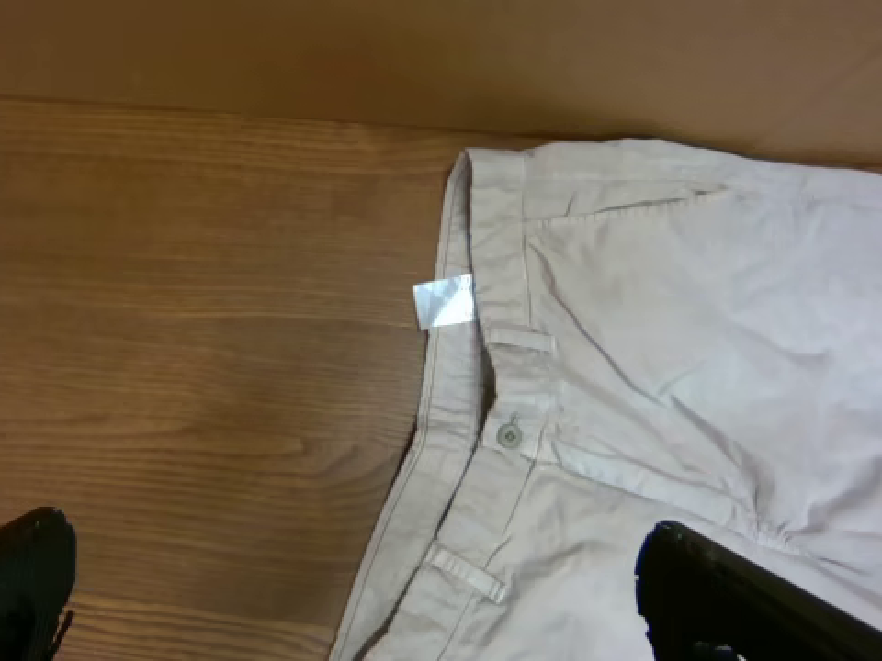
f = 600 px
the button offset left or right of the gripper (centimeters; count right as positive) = 10.8
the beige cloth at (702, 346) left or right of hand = right
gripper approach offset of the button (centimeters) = 28.1
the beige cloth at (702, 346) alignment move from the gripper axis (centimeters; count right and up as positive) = (25.1, -12.9)
